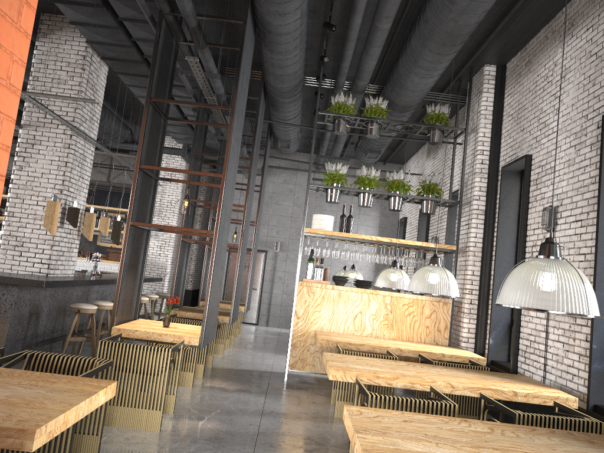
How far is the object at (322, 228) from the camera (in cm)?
805.0
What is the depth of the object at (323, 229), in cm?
804.7
